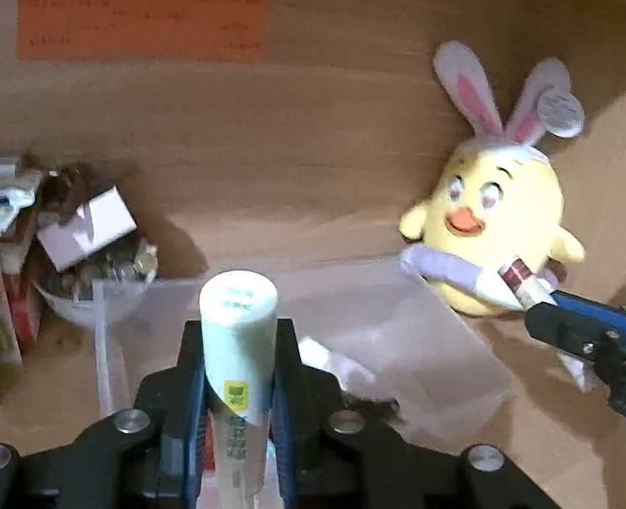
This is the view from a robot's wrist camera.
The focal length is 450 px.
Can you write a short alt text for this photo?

A black gripper holds a pale tube over a clear plastic bin, with a yellow plush chick in bunny ears behind it.

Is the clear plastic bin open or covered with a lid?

The clear plastic bin is open, with no lid on it.

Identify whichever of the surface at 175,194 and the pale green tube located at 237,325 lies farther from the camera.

The surface at 175,194

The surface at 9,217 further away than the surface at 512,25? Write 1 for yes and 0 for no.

0

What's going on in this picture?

A black robotic gripper is holding a pale cylindrical tube above a clear bin on a wooden surface, with a yellow plush toy on the right, part of another black gripper near it, and a bowl of assorted small items on the left.

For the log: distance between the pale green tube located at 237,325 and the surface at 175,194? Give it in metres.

Approx. 0.340 metres

